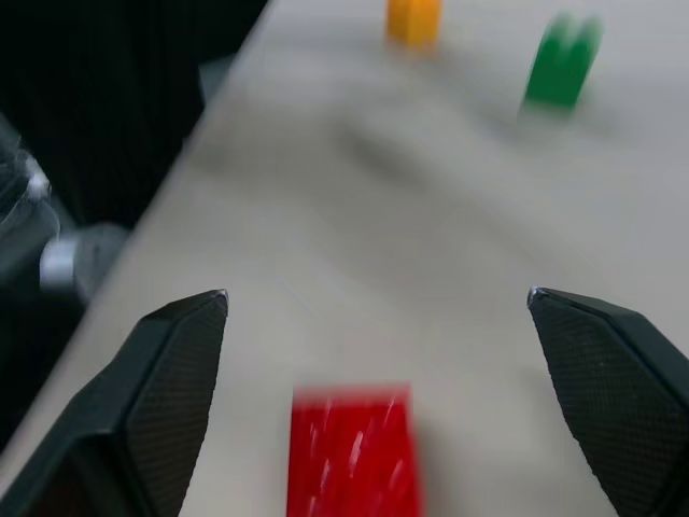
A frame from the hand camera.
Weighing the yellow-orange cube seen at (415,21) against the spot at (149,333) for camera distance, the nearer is the spot at (149,333).
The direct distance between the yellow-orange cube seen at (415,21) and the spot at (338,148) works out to 14.5cm.
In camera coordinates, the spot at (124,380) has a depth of 6.2cm.
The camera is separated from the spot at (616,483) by 7.1cm.
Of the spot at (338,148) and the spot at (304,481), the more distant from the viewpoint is the spot at (338,148).
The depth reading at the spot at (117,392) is 6.1cm.
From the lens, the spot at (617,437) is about 7.0cm away.
